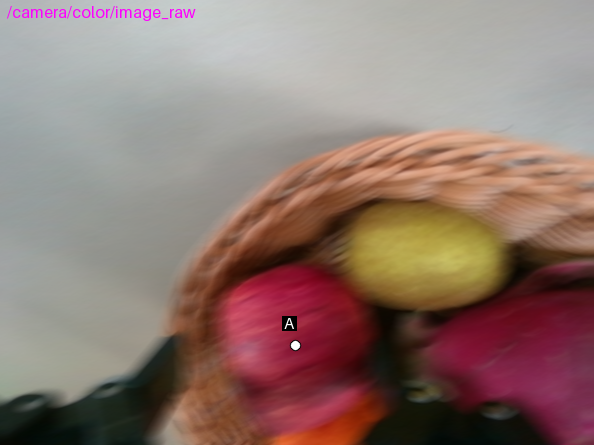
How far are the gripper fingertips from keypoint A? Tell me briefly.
I estimate 3.4 cm.

